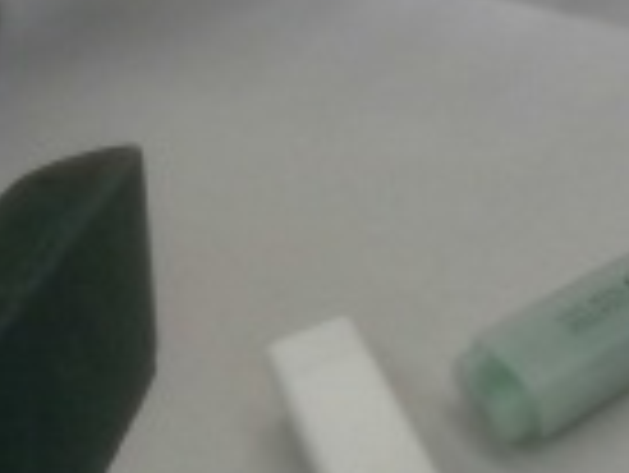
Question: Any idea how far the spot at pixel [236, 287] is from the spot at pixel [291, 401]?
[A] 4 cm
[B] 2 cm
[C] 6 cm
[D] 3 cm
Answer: [C]

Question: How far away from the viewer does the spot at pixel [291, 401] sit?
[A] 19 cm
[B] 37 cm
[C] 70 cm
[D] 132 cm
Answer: [A]

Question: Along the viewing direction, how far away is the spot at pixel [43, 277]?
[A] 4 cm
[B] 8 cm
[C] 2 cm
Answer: [B]

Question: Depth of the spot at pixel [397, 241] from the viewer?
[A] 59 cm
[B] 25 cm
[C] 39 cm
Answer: [B]

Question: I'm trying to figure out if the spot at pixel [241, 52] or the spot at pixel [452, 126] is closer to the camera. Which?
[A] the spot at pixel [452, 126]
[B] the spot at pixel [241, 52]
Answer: [A]

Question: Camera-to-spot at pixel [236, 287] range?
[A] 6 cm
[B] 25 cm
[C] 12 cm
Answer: [B]

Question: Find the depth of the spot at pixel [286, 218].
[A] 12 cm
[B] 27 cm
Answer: [B]

